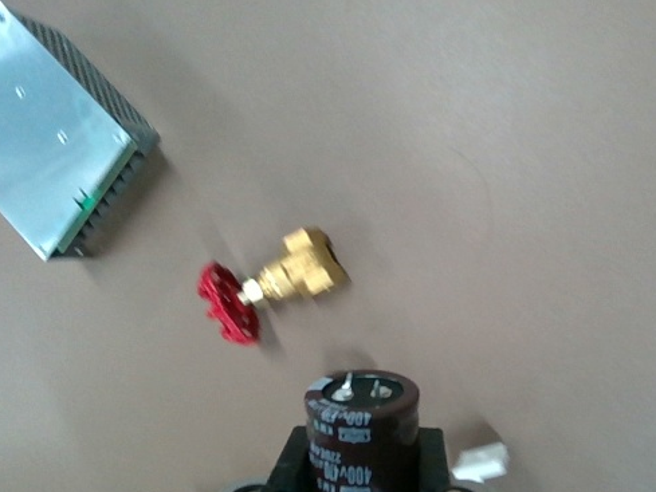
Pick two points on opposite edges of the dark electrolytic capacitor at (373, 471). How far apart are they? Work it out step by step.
Physical size: about 2.7 cm
Opposite edges: (313, 471), (416, 471)
Size in the image = 416 - 313 = 103 px
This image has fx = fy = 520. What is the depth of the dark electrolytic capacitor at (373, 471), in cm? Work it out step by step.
Depth = focal length * physical size / size in the image = 520 * 2.7 / 103 = 13.6 cm
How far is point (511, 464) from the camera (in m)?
0.29
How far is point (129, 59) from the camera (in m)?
0.33
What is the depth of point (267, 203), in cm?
31.7
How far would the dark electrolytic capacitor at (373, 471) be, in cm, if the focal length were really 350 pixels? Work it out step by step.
Depth = focal length * physical size / size in the image = 350 * 2.7 / 103 = 9.2 cm
